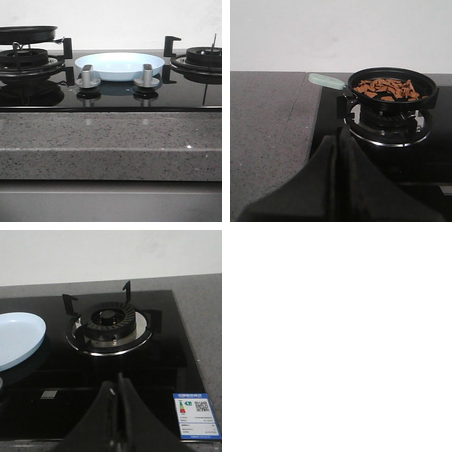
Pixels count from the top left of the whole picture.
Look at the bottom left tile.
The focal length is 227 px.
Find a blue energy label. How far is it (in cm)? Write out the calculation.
Pixel: (196, 416)
Edge pixels: (178, 420), (213, 413)
Apparent size = √((213 - 178)² + (420 - 413)²) = 36 px
Physical size ≈ 4.6 cm
Depth = focal length · physical size / apparent size = 227 · 4.6 / 36 = 29.0 cm
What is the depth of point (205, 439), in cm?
26.4
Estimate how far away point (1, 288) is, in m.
0.708
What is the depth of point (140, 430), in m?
0.071
